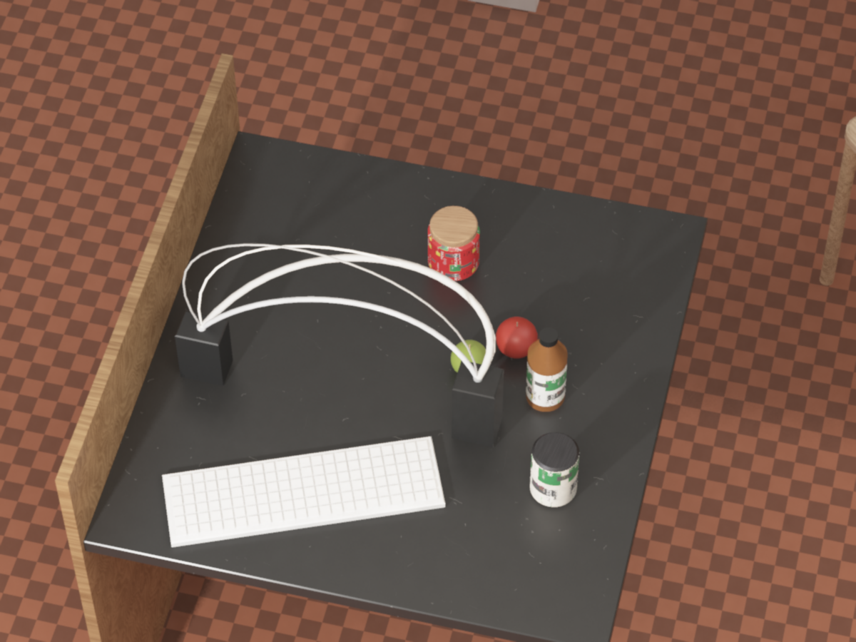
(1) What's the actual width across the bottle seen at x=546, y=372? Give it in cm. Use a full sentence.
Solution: The width across the bottle seen at x=546, y=372 works out to 6 centimetres.
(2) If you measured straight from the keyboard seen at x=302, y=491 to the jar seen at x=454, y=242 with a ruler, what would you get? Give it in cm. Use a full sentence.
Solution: The distance separating the keyboard seen at x=302, y=491 and the jar seen at x=454, y=242 is roughly 50 centimetres.
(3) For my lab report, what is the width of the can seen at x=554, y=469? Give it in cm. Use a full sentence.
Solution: The breadth of the can seen at x=554, y=469 is about 7 centimetres.
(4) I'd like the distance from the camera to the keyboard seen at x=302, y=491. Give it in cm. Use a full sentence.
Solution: The distance between the lens and the keyboard seen at x=302, y=491 is 417 centimetres.
